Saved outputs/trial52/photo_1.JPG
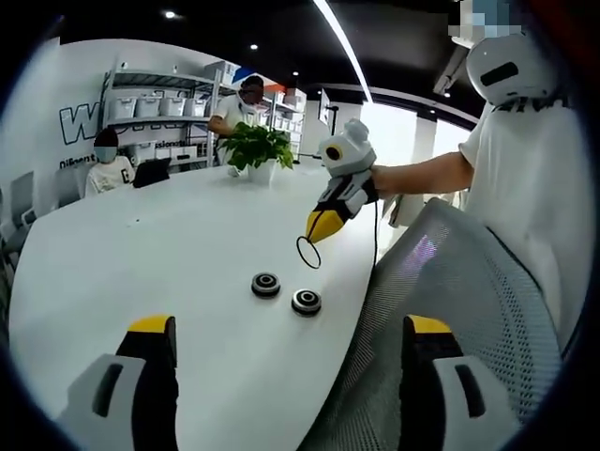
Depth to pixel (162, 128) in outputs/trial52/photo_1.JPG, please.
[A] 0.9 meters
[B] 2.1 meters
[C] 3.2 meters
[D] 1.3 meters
B
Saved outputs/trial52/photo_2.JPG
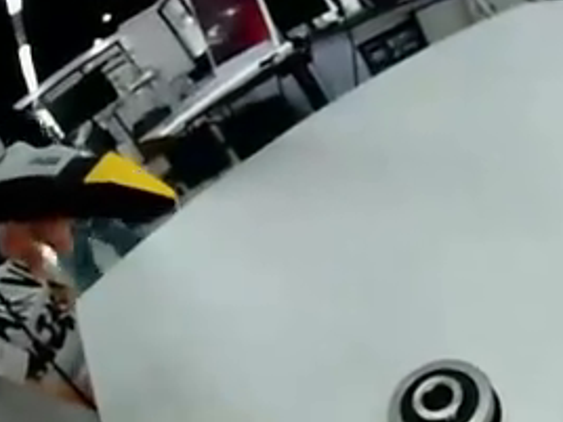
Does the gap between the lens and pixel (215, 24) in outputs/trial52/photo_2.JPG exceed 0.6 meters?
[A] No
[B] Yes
B
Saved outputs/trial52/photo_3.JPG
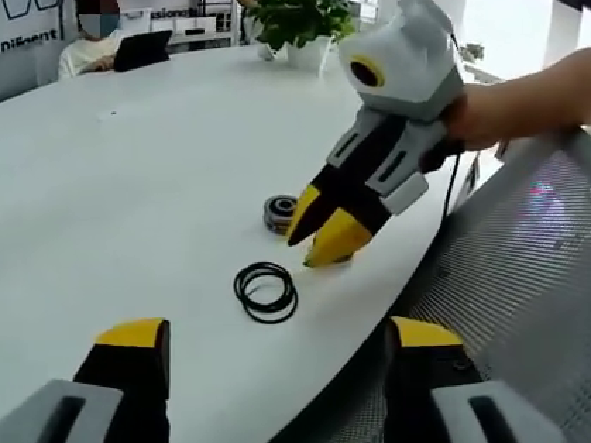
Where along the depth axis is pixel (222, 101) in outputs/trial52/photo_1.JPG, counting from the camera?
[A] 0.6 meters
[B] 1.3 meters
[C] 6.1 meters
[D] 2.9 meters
B
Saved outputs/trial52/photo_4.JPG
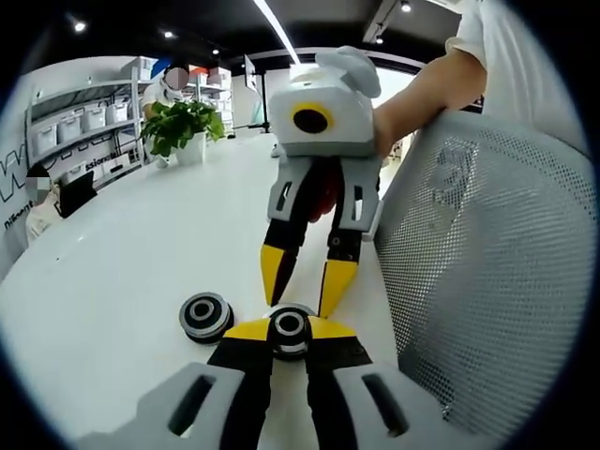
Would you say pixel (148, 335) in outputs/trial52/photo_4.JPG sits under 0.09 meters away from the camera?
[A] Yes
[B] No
B
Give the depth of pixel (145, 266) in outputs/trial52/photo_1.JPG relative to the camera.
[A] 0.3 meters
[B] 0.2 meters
A
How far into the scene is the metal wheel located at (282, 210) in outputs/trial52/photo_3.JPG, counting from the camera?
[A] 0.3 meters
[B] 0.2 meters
A
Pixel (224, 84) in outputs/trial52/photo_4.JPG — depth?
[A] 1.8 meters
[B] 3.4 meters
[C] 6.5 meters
B
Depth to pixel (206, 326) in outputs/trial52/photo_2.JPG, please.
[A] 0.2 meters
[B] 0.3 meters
B
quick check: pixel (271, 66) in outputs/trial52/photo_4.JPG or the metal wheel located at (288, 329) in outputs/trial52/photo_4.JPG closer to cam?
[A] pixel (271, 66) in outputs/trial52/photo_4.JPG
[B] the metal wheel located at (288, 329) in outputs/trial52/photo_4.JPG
B
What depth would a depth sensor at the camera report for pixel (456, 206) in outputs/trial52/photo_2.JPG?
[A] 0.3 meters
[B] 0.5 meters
A
